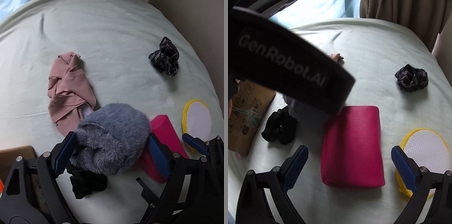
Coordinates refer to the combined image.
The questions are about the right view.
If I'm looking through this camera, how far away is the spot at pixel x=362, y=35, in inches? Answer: 12.9 in
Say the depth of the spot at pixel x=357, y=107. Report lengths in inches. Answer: 4.6 in
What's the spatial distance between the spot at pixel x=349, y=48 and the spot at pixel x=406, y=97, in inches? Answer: 8.3 in
